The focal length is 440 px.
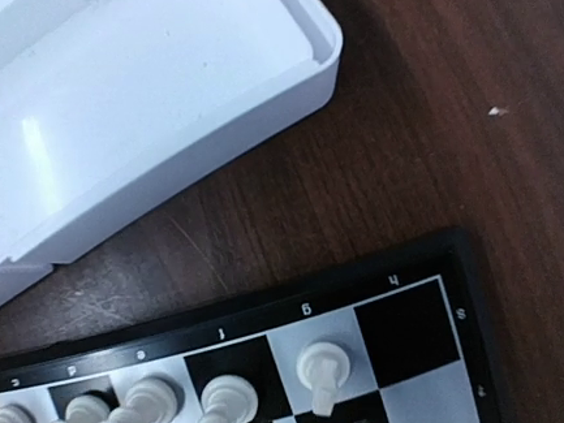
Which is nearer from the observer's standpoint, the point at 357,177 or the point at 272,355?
the point at 272,355

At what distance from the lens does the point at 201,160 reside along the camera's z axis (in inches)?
5.96

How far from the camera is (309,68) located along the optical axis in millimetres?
131

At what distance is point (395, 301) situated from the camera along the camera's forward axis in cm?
14.7

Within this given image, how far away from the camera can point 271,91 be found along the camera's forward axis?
0.131m

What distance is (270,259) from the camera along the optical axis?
0.551 feet

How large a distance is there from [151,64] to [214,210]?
2.69 inches

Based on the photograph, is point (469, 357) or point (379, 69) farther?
point (379, 69)

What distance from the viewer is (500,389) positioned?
0.465ft

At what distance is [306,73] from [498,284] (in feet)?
0.364

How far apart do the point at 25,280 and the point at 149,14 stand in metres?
0.125

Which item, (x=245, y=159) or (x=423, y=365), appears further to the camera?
(x=245, y=159)

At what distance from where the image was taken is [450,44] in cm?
17.2

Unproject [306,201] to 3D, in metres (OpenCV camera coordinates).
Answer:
(0.009, -0.004, 0.169)

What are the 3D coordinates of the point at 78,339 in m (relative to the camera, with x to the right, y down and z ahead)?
(-0.080, 0.050, 0.156)

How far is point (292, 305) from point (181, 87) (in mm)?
97

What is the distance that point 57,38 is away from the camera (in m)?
0.181

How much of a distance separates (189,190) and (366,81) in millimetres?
84

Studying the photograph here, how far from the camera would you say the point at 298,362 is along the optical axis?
0.147 meters

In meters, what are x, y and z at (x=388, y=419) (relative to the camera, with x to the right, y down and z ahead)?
(0.037, 0.075, 0.143)

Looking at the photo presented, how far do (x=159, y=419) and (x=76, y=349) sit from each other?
0.143 ft
